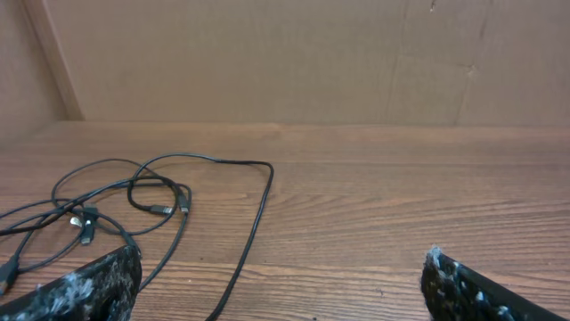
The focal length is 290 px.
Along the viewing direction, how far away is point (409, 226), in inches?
That's 13.6 inches.
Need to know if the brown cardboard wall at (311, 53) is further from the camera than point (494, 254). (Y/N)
Y
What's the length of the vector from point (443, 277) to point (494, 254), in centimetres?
Just about 29.8 centimetres.
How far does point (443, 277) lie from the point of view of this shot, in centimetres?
About 8.2 centimetres.
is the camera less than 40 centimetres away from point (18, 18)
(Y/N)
N
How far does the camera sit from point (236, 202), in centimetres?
Somewhere near 39.0 centimetres.
